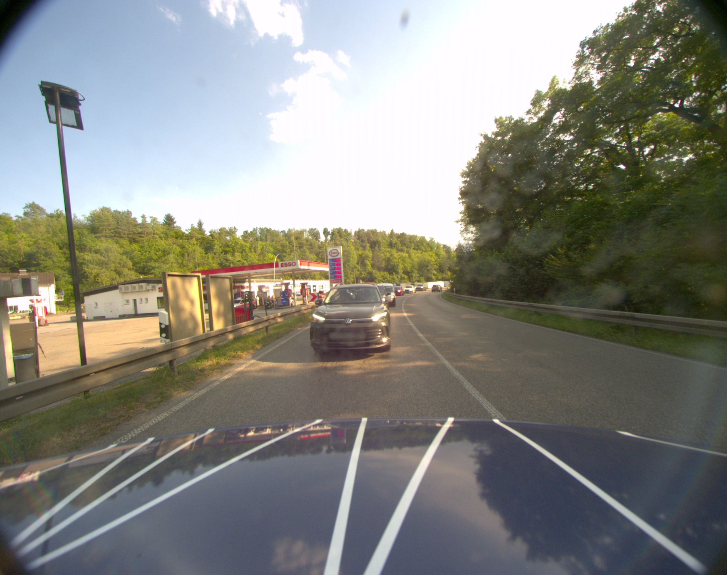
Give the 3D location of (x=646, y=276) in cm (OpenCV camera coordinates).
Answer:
(968, -45, 877)

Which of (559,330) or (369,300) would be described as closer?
(369,300)

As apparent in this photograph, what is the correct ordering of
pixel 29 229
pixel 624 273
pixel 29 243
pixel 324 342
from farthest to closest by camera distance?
pixel 29 229, pixel 29 243, pixel 624 273, pixel 324 342

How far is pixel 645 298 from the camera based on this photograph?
817 cm

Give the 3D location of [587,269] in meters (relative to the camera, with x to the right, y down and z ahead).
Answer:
(10.07, -0.96, 11.56)

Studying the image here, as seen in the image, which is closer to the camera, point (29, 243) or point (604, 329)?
point (604, 329)

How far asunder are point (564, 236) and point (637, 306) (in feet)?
32.4

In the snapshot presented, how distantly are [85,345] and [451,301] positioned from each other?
2517 centimetres

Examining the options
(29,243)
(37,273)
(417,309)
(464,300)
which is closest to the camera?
(417,309)

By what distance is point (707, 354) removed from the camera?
498 cm

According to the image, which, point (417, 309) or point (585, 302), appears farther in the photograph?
point (417, 309)

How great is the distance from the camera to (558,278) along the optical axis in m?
13.3

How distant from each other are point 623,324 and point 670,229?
3546mm

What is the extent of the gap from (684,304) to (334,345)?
10.3m

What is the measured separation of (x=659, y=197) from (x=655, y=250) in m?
12.2

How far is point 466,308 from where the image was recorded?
59.0 feet

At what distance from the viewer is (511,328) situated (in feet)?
31.5

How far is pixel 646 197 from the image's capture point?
1375cm

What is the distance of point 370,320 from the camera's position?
5359mm

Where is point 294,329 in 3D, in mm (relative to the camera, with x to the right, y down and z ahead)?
(-2835, 1560, 10309)

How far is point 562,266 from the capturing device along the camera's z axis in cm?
1214

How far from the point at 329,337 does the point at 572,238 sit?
59.3 ft

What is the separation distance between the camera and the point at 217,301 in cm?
771
